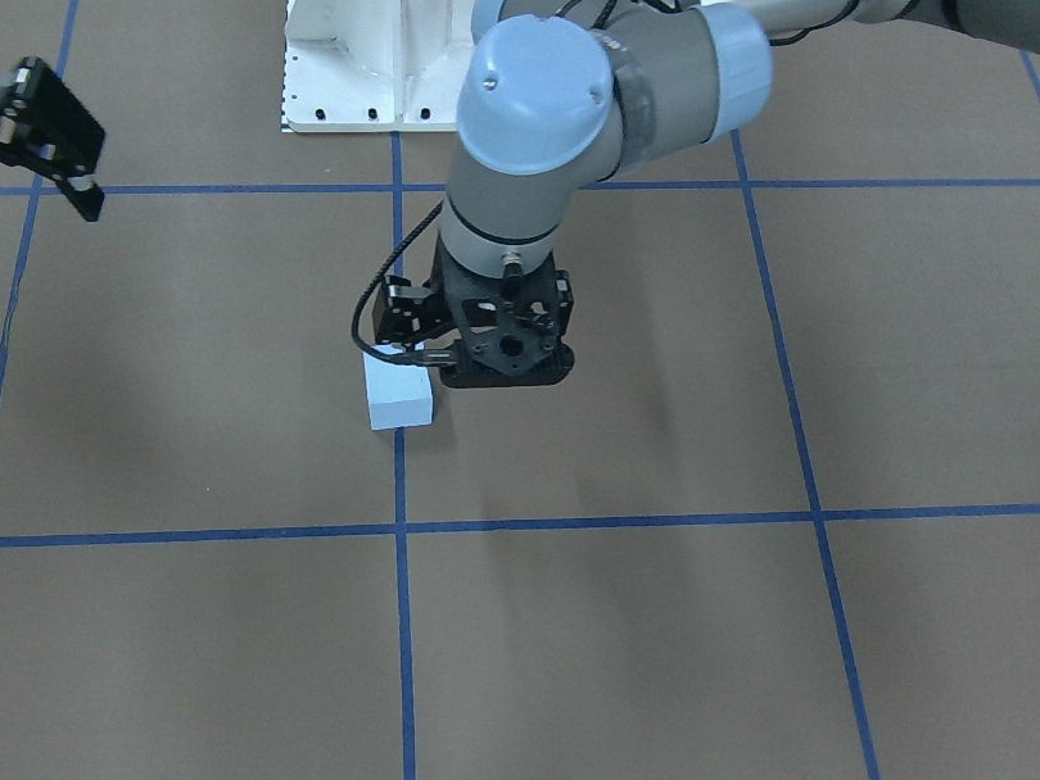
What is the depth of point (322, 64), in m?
1.049
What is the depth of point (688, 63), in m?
0.490
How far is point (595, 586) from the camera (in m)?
0.819
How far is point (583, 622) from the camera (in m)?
0.807
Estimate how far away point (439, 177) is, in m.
1.008
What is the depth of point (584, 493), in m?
0.858
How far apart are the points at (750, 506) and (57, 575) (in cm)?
65.2
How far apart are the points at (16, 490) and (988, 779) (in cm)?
91.1
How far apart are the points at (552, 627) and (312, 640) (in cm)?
21.5
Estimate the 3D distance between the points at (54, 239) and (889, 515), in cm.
90.2
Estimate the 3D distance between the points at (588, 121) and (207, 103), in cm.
72.3
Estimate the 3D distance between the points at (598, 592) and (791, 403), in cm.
29.1
